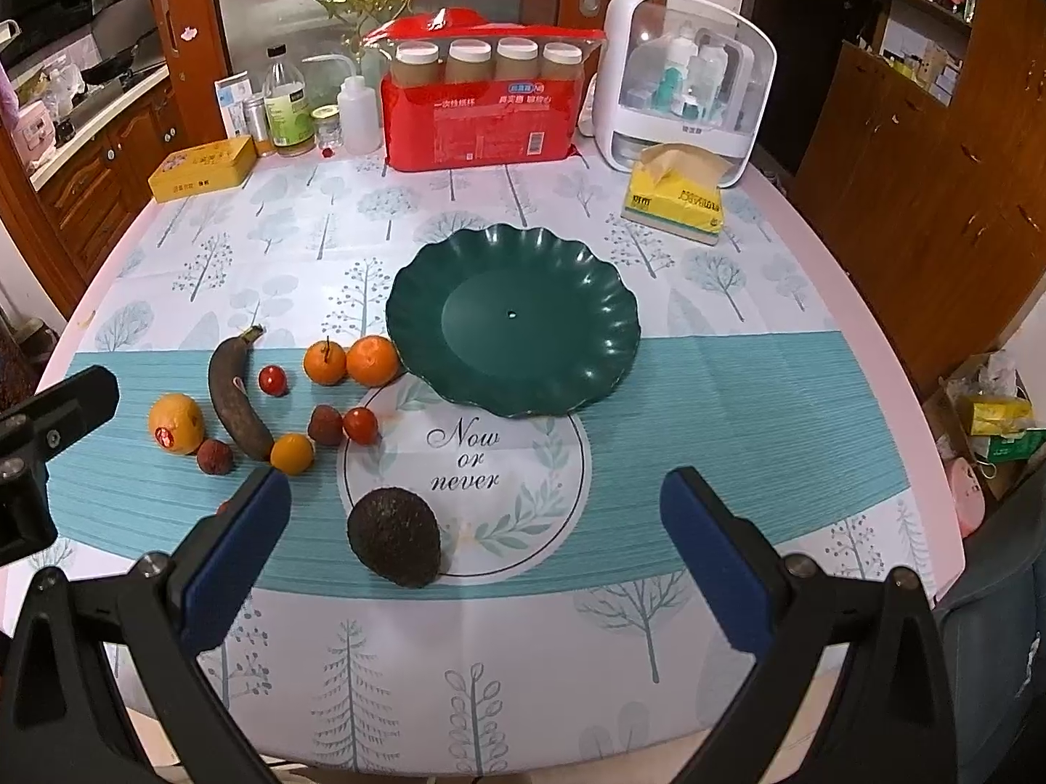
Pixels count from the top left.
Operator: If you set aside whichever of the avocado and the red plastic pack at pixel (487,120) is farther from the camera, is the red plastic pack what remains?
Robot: no
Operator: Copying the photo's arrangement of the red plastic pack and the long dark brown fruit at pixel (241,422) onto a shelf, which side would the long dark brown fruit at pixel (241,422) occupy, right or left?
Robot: left
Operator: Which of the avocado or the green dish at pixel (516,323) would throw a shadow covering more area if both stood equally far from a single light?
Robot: the green dish
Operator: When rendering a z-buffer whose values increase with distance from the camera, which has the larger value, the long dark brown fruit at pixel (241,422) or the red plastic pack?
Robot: the red plastic pack
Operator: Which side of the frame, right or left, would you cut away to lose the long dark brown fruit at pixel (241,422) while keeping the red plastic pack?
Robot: left
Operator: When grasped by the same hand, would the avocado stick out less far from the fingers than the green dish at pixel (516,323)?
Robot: yes
